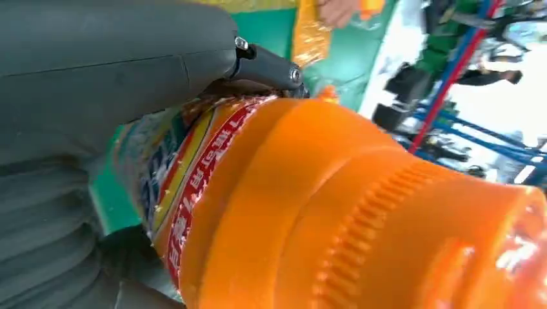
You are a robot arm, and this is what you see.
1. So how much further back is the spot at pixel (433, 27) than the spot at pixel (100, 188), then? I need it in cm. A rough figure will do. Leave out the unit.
58
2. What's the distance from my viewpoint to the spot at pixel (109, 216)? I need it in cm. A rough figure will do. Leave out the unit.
35
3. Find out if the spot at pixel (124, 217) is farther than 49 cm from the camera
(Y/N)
N
